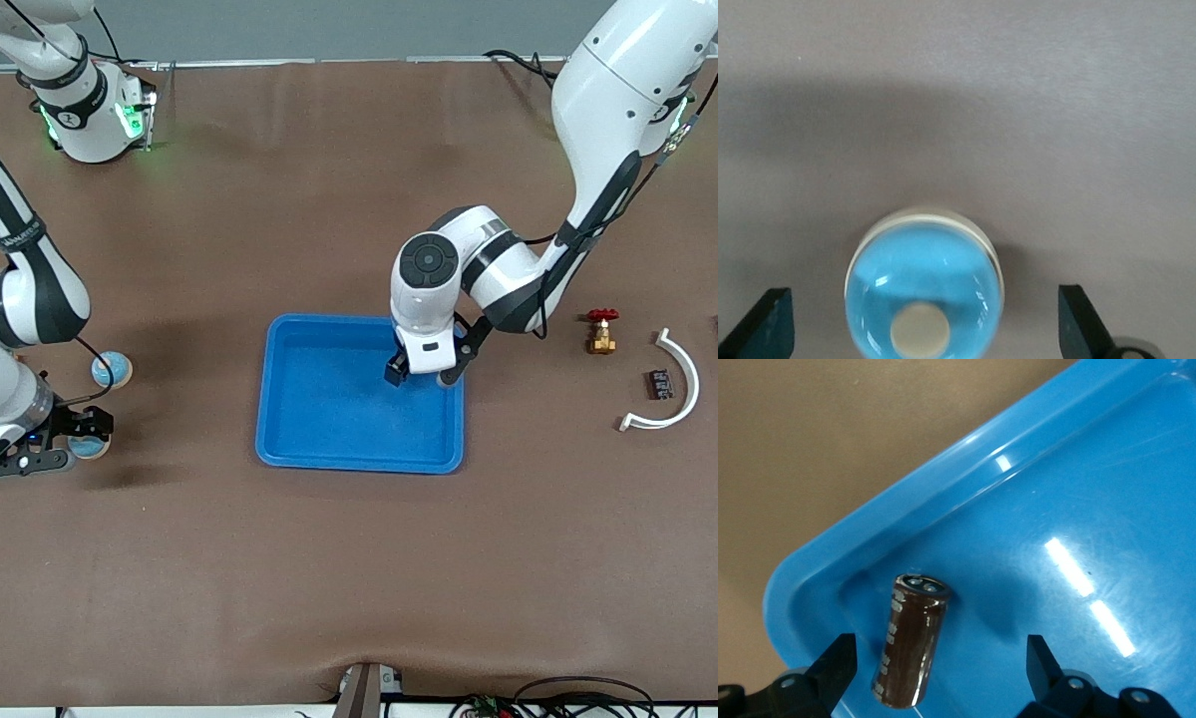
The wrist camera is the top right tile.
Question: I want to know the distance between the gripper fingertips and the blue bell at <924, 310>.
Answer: 1.2 cm.

